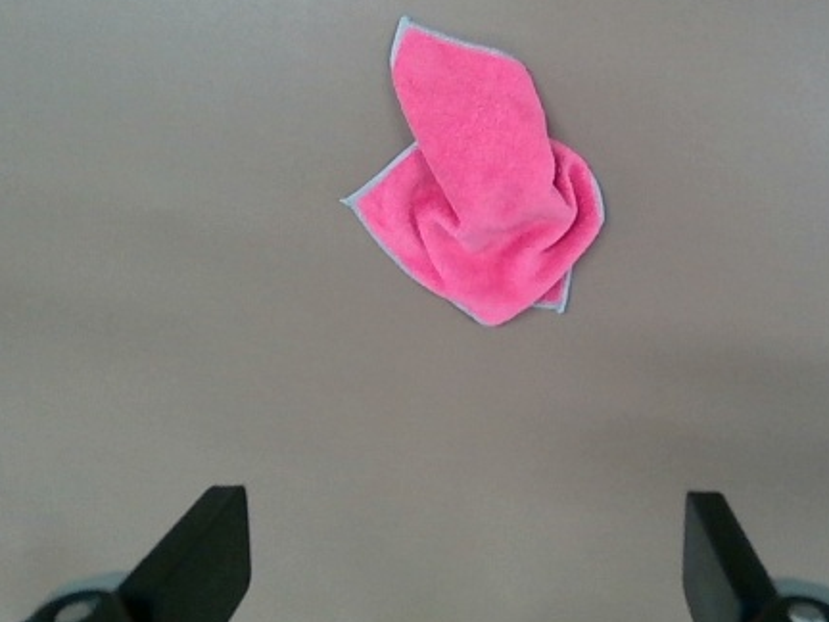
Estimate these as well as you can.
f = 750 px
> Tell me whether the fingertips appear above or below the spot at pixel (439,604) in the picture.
above
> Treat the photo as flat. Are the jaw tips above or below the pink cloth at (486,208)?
below
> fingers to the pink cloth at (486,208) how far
roughly 41.2cm
